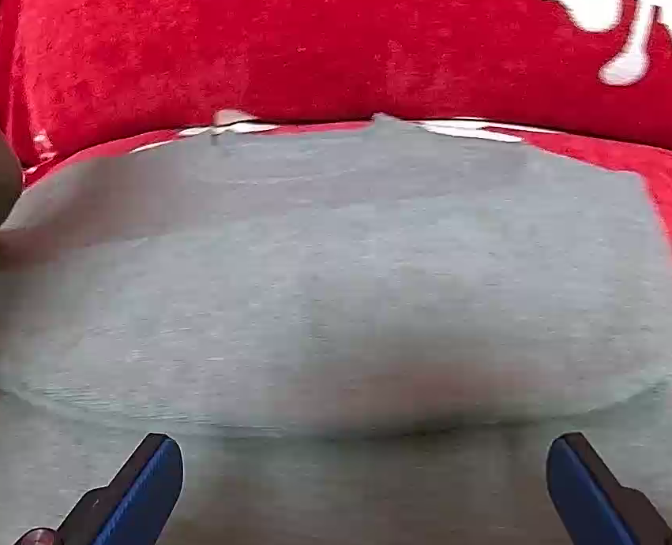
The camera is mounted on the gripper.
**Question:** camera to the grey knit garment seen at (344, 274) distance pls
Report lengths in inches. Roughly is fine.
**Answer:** The grey knit garment seen at (344, 274) lies at roughly 8 in from the camera.

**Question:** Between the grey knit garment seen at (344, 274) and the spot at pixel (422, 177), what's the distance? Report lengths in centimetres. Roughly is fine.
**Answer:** The vector from the grey knit garment seen at (344, 274) to the spot at pixel (422, 177) has a length of 9 cm.

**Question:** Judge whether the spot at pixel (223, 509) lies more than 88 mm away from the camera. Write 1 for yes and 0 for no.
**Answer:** 1

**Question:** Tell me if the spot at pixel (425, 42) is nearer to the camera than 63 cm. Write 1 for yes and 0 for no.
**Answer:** 1

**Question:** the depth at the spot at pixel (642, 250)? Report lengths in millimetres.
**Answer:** Measured from the camera, the spot at pixel (642, 250) is 194 mm away.

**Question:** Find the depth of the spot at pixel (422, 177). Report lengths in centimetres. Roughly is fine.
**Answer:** The depth of the spot at pixel (422, 177) is 27 cm.

